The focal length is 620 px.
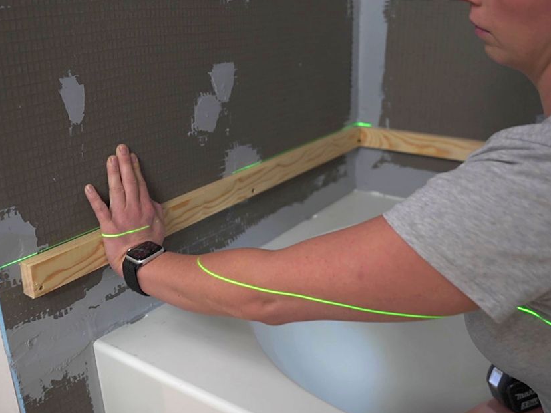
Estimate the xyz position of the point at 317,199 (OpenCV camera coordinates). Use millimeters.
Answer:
(110, -19, 1616)

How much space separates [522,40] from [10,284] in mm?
773

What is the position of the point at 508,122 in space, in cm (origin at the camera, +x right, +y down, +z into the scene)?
(55, -20, 148)

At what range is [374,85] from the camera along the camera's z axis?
1.65 meters

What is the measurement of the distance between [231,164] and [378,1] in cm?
64

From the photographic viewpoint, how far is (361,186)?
1.78m

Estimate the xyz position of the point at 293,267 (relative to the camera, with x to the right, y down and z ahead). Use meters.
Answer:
(0.02, 0.08, 0.77)

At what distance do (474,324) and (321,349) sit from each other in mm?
539

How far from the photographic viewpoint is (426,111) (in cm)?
158

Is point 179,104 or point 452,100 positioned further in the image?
point 452,100

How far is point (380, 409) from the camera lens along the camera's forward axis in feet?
4.30

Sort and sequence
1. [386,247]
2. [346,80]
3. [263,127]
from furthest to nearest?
1. [346,80]
2. [263,127]
3. [386,247]

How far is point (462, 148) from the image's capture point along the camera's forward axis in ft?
5.06

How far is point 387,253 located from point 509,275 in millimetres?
128

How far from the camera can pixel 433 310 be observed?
0.70 metres

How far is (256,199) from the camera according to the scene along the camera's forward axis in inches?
53.9

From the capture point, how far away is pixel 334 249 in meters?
0.74

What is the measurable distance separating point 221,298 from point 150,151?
334 mm

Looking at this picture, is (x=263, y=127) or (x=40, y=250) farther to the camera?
(x=263, y=127)

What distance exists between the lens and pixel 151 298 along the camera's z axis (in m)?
1.13

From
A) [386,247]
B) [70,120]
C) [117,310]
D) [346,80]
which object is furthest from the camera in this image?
[346,80]

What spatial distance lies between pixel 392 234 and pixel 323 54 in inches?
34.7

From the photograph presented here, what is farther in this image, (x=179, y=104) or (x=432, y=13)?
(x=432, y=13)
